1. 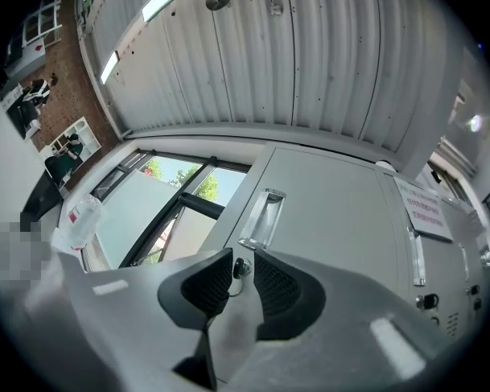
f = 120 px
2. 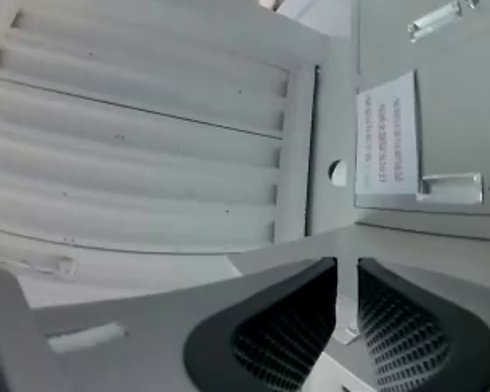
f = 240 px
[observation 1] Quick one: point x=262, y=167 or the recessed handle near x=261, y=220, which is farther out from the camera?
Farther: point x=262, y=167
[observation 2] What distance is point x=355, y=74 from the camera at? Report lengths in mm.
Maybe 436 mm.
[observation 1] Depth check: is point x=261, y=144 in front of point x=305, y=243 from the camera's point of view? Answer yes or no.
No.
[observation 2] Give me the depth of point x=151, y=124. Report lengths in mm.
Around 1317 mm.
